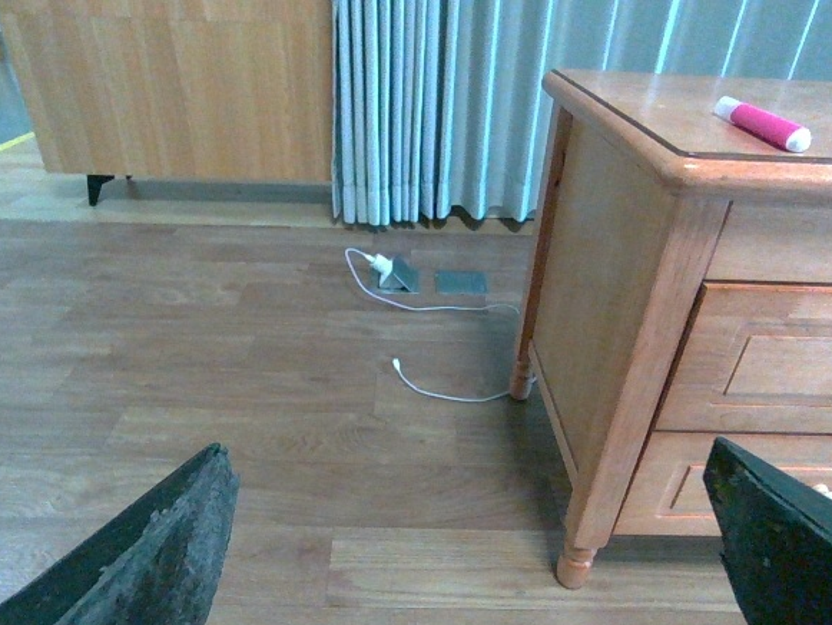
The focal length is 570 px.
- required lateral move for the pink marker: Right
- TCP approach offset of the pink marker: 35.3 centimetres
